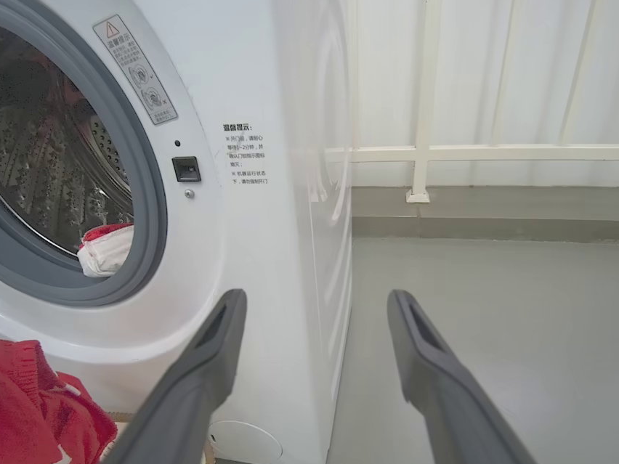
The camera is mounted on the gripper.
What's the length of the vector from the point at (179, 230) to the white railing at (495, 152)?
~97 centimeters
Along the viewing direction, how far away is the white railing at (495, 152)?
~102 centimeters
The point at (479, 185) — depth?
~119 centimeters
From where this photo was taken, how far away is the point at (325, 184)?
~39 centimeters
With the point at (60, 34) as zero, what's the depth of the point at (374, 124)?
~81 centimeters
Depth estimate for the point at (40, 272), please.
~43 centimeters
